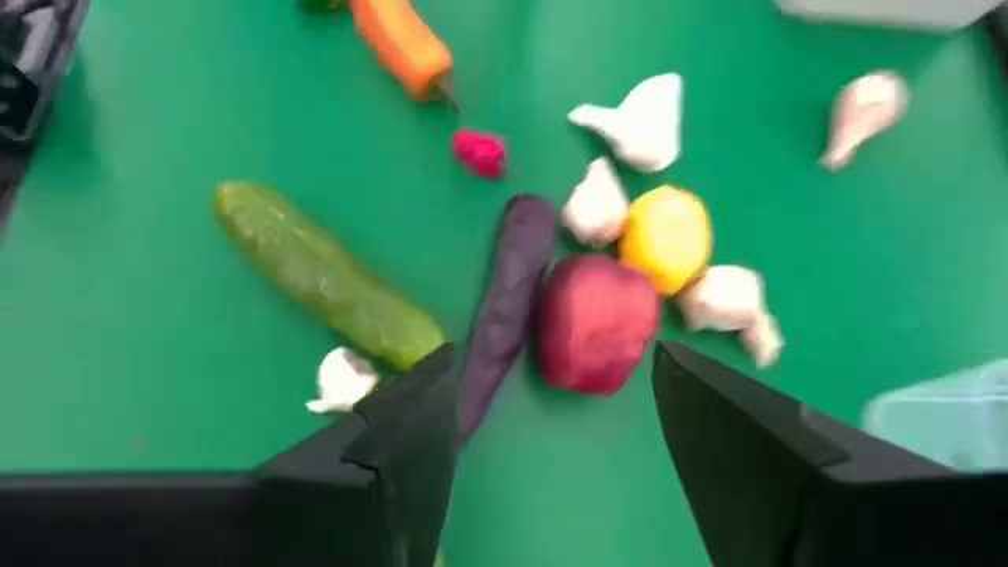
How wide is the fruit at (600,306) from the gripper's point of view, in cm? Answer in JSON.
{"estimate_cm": 5.9}
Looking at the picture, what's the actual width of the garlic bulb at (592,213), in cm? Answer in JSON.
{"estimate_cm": 3.6}
